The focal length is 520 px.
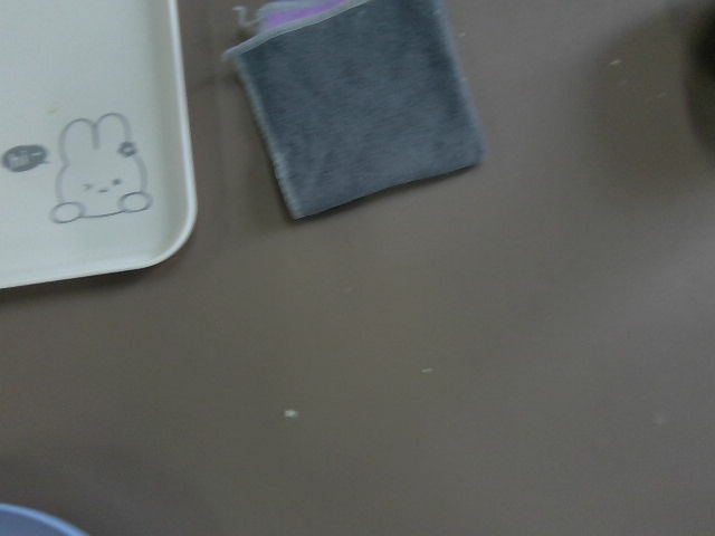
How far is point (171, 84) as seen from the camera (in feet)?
1.087

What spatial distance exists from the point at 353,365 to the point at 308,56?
19.5 cm

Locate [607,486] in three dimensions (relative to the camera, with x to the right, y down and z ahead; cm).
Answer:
(14.8, 13.1, 30.7)

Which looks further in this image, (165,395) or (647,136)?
(647,136)

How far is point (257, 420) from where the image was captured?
31.0 cm

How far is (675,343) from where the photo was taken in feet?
1.048

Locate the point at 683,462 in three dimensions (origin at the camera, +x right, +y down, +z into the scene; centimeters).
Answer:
(19.6, 11.9, 31.1)

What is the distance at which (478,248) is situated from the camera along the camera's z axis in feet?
1.064

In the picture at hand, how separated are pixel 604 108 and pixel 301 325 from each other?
243 millimetres

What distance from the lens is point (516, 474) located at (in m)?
0.307

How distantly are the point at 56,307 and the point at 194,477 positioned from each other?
13.4cm

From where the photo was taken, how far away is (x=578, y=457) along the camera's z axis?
310 millimetres

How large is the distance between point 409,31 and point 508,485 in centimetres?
28.5

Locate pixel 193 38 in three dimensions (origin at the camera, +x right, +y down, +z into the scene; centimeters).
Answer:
(-10.8, -15.0, 33.9)

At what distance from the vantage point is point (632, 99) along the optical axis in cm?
34.1

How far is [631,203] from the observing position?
332 millimetres

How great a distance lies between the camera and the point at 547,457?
1.016 ft

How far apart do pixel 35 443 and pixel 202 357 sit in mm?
110

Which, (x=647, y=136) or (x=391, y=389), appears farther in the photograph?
(x=647, y=136)

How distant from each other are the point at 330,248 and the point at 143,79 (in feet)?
0.538
